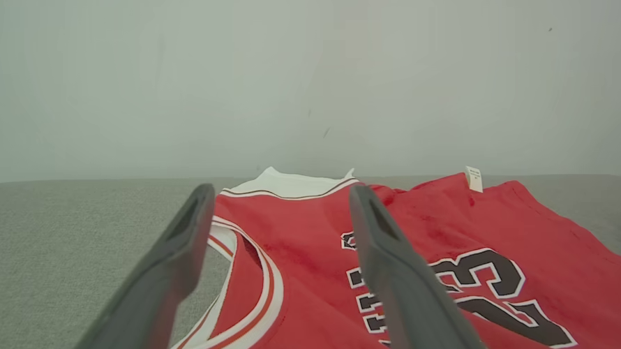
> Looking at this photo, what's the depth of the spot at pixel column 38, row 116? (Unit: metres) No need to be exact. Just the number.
0.48
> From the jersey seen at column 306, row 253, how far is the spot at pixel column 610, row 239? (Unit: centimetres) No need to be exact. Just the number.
33
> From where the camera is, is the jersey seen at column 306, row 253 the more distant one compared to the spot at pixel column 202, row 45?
no
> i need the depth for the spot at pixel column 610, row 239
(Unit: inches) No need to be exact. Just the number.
15
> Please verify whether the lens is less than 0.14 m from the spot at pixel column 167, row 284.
yes
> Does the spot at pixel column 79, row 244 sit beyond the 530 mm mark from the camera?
no
